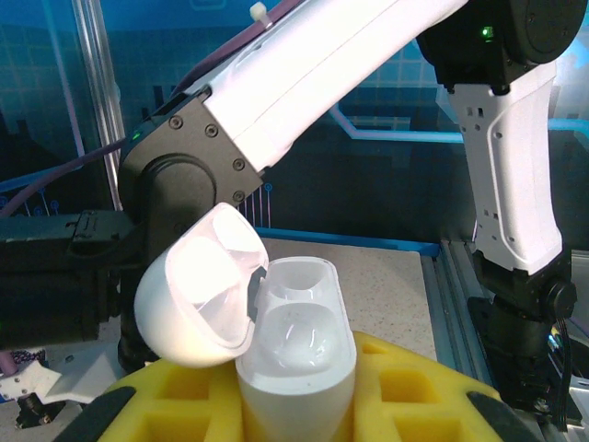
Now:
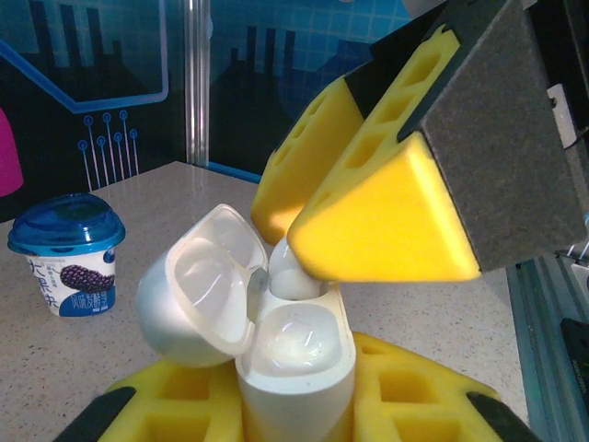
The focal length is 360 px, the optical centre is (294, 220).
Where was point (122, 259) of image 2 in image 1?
hidden
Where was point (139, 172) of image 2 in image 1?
hidden
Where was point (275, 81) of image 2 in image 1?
hidden
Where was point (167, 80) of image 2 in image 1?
[83, 147]
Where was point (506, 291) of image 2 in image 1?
[422, 284]
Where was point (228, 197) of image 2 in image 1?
hidden
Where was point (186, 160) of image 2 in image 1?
hidden
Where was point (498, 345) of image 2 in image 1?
[416, 334]
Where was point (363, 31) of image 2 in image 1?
hidden
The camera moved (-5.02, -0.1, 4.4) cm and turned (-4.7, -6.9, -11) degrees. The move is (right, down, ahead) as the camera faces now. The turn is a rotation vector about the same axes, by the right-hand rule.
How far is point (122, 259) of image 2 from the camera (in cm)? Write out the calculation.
Same point in image 1: hidden, so can't triangulate
Estimated depth: about 47.9 cm
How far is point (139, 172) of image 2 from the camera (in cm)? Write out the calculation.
Same point in image 1: hidden, so can't triangulate
Estimated depth: about 74.3 cm
